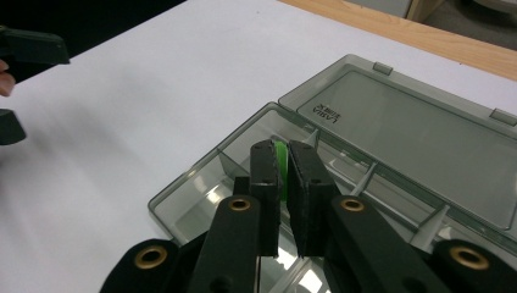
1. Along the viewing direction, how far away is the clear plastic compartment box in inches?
8.7 in
